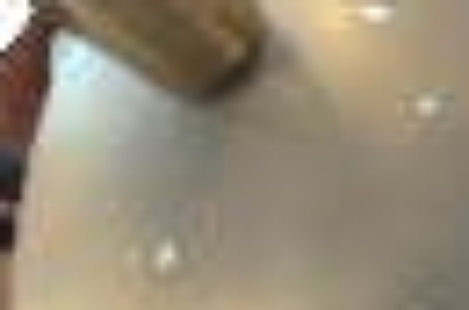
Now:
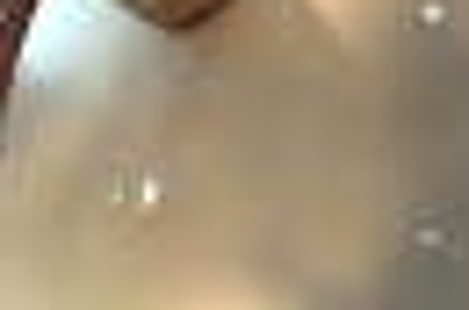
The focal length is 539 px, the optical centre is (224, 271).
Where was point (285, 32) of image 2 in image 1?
[295, 105]
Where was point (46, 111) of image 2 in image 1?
[68, 173]
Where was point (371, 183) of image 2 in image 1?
[371, 254]
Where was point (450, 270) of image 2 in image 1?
out of view
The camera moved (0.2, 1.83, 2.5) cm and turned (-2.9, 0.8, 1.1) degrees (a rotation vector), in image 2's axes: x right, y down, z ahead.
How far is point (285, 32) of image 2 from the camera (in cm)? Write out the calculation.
Same point in image 1: (295, 105)
Lens distortion: too large to triangulate
Depth ≈ 30.7 cm
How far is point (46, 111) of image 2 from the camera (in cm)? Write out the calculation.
Same point in image 1: (68, 173)
Lens distortion: too large to triangulate
Depth ≈ 45.0 cm
